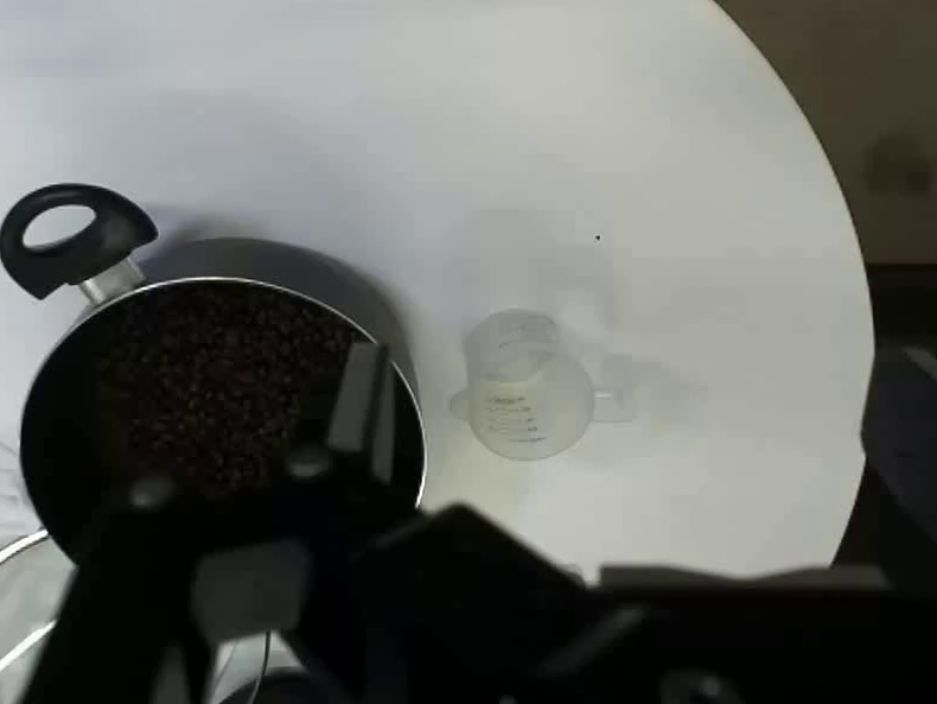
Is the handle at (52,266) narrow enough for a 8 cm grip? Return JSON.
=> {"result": true}
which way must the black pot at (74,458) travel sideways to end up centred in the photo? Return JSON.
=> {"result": "right"}
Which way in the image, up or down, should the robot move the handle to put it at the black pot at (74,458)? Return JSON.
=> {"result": "down"}
